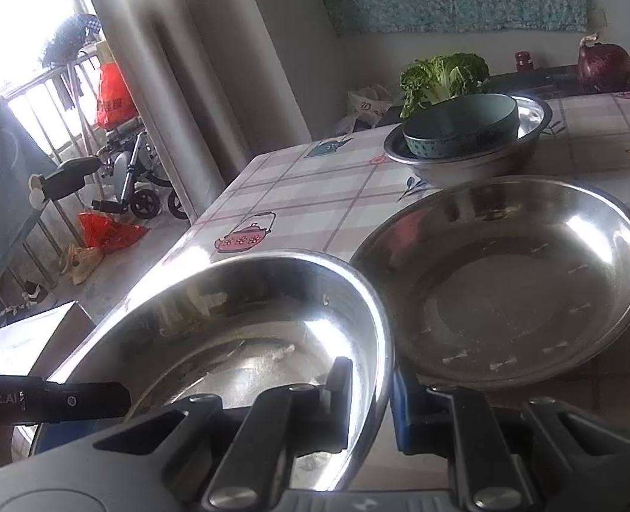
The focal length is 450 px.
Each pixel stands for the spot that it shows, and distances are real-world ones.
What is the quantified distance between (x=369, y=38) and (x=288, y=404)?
7.413ft

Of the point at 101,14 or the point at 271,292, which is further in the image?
the point at 101,14

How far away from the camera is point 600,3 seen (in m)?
1.473

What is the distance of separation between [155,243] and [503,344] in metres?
1.943

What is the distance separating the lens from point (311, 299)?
0.201 meters

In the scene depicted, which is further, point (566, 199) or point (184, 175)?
point (184, 175)

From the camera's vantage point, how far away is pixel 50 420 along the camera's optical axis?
0.552ft

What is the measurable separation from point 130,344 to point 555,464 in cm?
20.4

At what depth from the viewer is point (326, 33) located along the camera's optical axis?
2010mm

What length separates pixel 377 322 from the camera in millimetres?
146

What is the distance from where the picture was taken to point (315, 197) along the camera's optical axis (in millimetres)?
509

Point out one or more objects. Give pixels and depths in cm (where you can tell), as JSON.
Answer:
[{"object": "teal bowl", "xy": [458, 126]}, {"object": "steel bowl", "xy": [479, 159], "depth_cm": 35.0}, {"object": "cabbage", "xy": [443, 73], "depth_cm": 68.2}]

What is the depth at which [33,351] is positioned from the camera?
67.8 cm

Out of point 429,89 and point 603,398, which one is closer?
point 603,398

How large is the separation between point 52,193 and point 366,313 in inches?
81.67

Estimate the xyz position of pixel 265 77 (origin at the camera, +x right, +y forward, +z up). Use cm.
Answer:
(-21.6, 176.1, 73.7)

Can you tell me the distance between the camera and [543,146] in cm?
41.0

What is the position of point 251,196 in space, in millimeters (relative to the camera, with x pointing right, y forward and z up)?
(-85, 592, 79)
